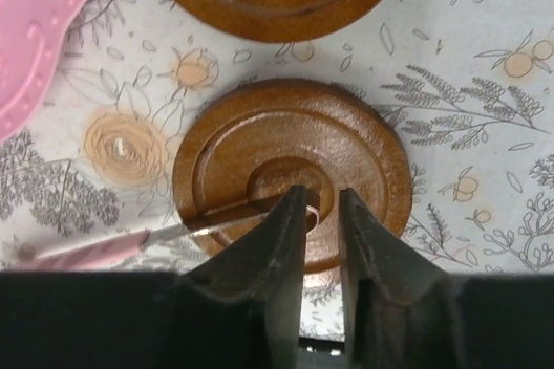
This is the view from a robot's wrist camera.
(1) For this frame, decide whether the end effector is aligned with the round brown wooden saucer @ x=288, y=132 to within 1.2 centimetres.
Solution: Nope
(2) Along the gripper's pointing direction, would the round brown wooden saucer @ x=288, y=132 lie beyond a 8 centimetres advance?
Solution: Nope
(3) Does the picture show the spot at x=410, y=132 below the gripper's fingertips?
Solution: Nope
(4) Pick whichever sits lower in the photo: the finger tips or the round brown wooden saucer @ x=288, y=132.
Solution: The finger tips
